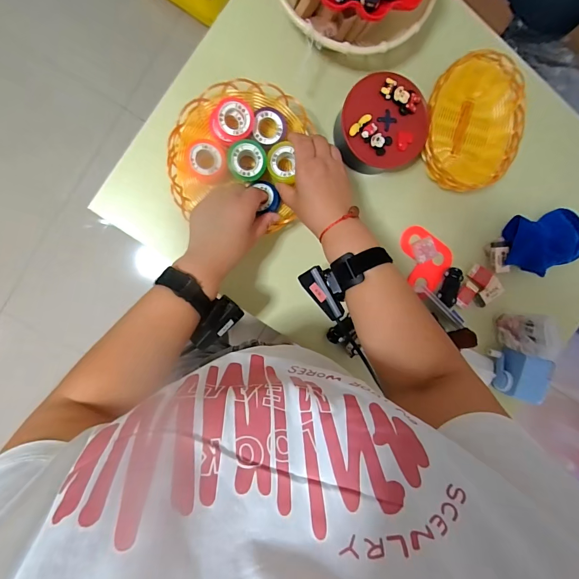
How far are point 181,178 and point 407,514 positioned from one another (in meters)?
0.457

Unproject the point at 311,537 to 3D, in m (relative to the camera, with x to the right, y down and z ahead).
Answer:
(0.011, 0.127, 0.176)

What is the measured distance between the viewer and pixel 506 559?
0.155 metres

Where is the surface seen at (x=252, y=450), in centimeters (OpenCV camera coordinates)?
(-2.2, 9.7, 20.7)

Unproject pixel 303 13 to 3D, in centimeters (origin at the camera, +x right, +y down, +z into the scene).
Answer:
(2.0, -38.5, 47.8)

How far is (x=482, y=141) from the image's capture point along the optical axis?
533 mm

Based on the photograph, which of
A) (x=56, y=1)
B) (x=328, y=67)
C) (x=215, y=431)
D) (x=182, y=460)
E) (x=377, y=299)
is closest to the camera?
(x=182, y=460)

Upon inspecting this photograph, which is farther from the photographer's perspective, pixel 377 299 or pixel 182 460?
pixel 377 299

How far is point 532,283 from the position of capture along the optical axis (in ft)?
2.484

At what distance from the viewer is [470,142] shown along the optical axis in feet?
1.771

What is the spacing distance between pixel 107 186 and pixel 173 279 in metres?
0.220

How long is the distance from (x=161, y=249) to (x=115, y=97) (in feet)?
4.012

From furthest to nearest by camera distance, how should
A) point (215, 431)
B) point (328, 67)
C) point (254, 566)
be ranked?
point (328, 67)
point (215, 431)
point (254, 566)

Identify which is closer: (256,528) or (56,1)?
(256,528)

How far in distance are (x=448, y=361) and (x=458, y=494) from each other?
0.528 feet

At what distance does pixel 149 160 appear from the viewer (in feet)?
1.667

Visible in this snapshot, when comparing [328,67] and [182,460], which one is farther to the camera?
[328,67]

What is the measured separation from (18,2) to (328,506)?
1.752m

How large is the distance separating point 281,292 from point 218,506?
15.40 inches

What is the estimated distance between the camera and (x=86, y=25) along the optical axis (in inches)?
50.13

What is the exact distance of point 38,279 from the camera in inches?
49.21

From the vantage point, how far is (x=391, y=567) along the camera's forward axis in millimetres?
156

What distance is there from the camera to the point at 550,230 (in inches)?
21.90
